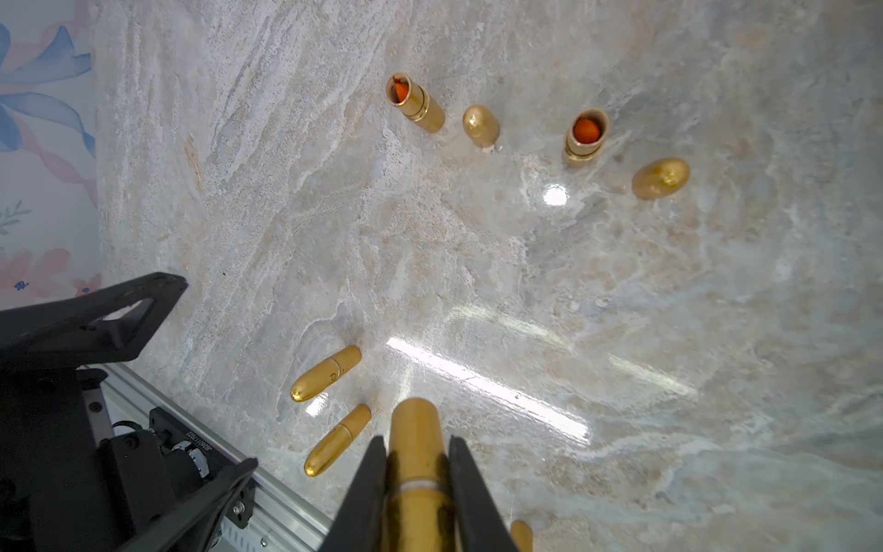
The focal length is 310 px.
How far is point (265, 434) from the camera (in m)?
0.358
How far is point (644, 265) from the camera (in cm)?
19.1
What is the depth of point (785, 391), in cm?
17.4
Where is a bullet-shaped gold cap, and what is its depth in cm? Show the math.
Location: (326, 372)
Edges: (291, 397), (358, 349)
Apparent size = sqrt((358 - 291)**2 + (397 - 349)**2) = 82 px
Actual size ~ 6.9 cm
Distance from the camera = focal length * actual size / apparent size = 310 * 6.9 / 82 = 26.1 cm
